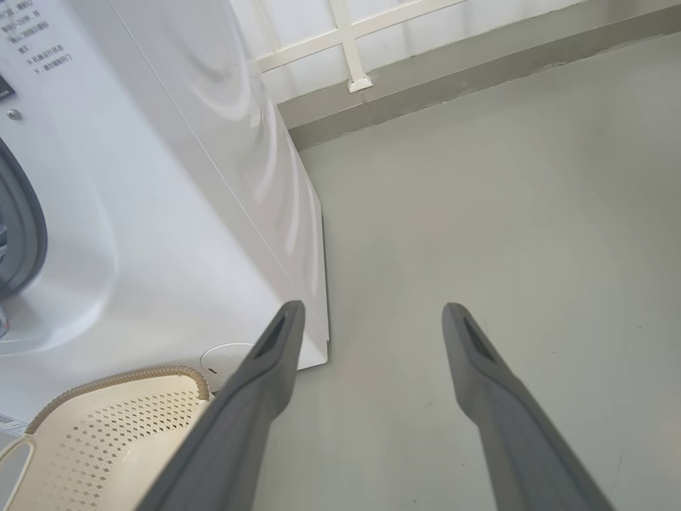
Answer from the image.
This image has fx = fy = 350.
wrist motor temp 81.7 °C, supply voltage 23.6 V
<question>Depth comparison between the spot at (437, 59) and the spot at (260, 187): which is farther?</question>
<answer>spot at (437, 59)</answer>
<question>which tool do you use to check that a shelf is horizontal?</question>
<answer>A spirit level</answer>
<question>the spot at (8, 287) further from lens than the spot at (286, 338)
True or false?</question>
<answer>True</answer>
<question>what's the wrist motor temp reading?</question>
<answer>81.7 °C</answer>
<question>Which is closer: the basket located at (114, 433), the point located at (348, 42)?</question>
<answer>basket</answer>
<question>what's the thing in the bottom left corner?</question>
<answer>It's a cream plastic basket with small holes in its side.</answer>
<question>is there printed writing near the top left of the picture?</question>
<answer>Yes, there is</answer>
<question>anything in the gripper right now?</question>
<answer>No, it's empty</answer>
